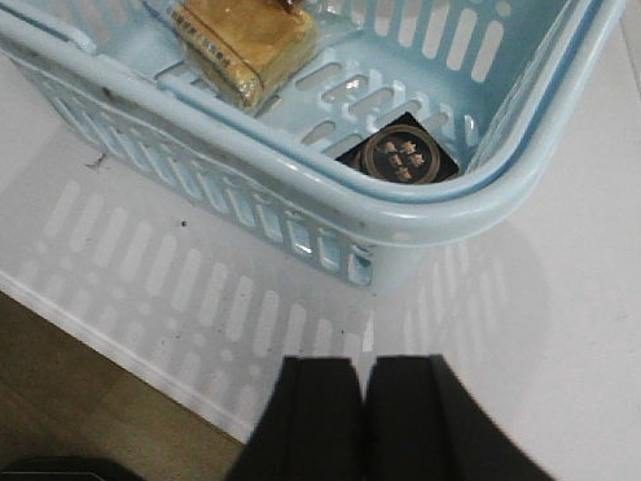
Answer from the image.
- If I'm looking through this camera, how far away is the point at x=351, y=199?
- 0.223m
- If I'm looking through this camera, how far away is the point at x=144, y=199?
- 0.429m
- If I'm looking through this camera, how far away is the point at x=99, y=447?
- 1.090m
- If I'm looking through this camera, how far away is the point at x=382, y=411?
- 0.098m
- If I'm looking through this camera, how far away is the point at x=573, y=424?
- 0.377m
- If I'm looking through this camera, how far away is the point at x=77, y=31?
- 0.251m
